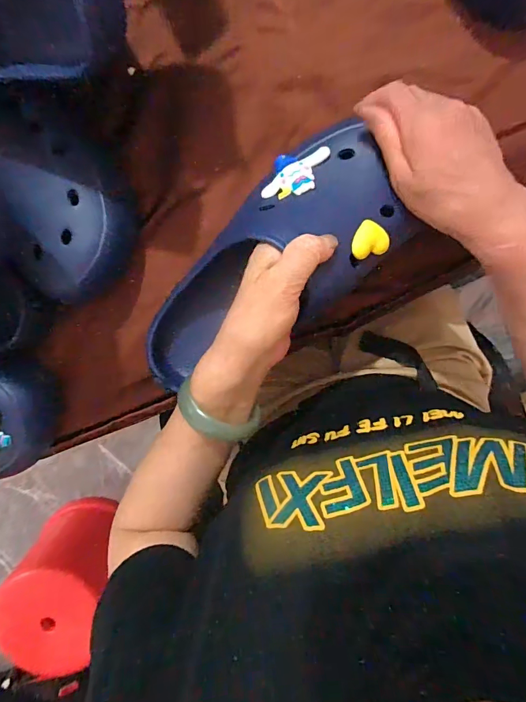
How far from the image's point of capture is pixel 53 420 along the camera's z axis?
375 mm

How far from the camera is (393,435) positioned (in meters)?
0.299

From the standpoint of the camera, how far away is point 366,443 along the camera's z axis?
29.9cm

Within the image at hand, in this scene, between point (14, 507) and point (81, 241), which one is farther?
point (14, 507)

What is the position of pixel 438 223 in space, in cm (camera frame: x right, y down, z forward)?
(12.3, -9.0, 28.0)

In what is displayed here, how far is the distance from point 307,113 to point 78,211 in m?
0.207

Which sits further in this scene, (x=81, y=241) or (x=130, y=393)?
(x=130, y=393)

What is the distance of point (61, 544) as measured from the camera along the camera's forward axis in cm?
91.2

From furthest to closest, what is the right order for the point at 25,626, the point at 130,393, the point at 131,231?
the point at 25,626
the point at 130,393
the point at 131,231

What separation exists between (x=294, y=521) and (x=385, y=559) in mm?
57

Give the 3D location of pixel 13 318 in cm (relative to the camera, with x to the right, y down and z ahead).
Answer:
(-21.0, -2.7, 33.5)

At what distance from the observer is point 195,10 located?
0.337m

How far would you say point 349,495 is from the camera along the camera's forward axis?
257 millimetres

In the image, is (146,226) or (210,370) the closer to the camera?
(210,370)

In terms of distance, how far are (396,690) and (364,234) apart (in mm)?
266

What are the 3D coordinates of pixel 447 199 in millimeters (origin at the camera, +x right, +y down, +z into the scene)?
(125, -102, 269)

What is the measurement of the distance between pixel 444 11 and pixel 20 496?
4.160 ft

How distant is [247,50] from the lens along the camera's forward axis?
1.112 feet

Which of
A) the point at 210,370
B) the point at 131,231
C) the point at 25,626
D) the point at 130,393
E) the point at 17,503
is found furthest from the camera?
the point at 17,503

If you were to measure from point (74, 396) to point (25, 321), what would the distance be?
0.278 feet

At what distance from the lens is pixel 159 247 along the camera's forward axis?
371 mm

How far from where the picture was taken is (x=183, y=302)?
13.19 inches

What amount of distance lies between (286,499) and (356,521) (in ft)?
0.157
